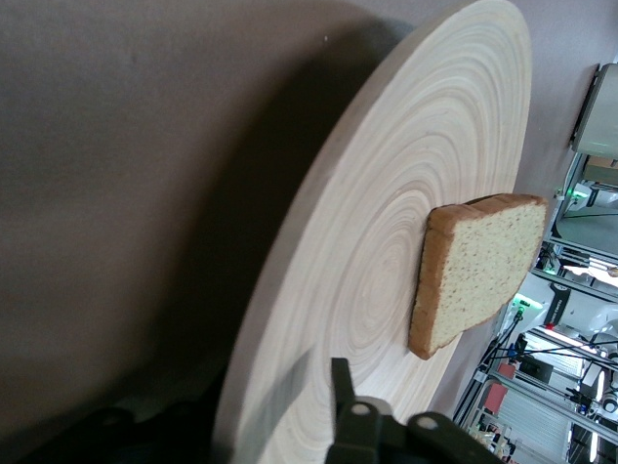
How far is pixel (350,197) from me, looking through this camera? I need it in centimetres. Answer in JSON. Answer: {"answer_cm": 12.0}
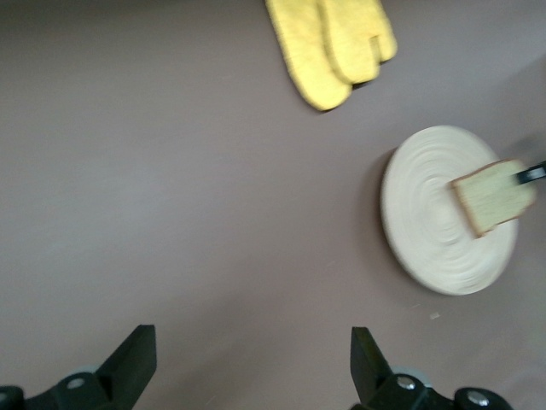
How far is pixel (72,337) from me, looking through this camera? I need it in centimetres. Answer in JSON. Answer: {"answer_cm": 39.0}
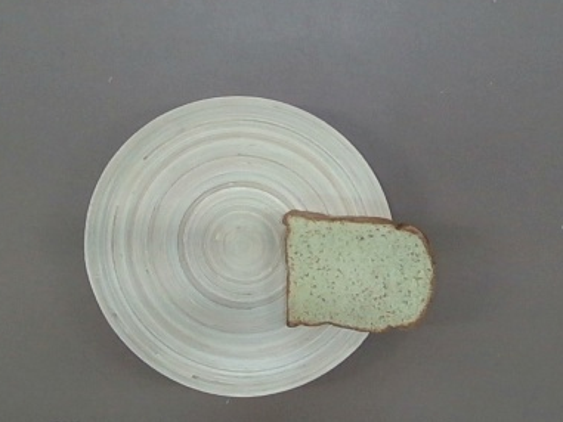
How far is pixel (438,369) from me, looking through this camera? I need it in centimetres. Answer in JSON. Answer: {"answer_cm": 61.4}
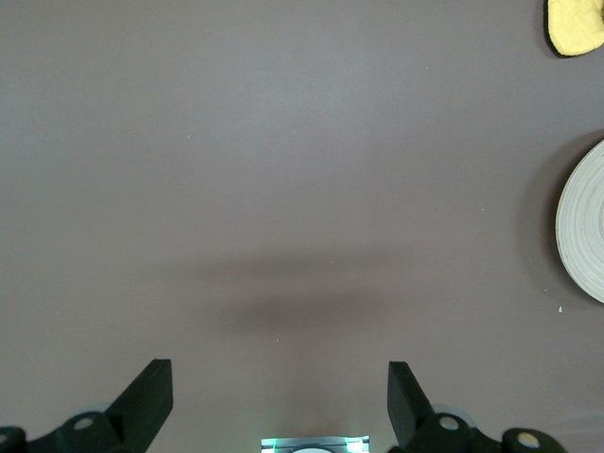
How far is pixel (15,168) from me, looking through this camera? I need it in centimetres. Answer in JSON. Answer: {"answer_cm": 55.9}
